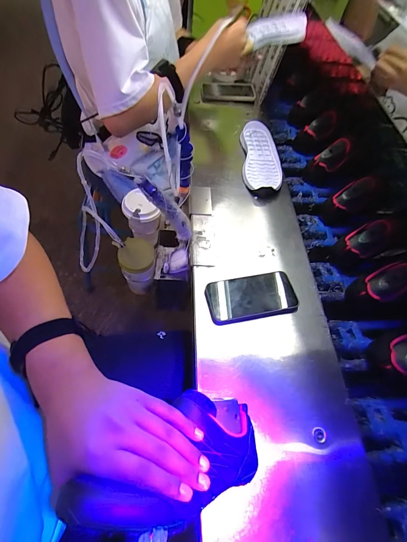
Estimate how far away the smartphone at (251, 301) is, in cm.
52.5
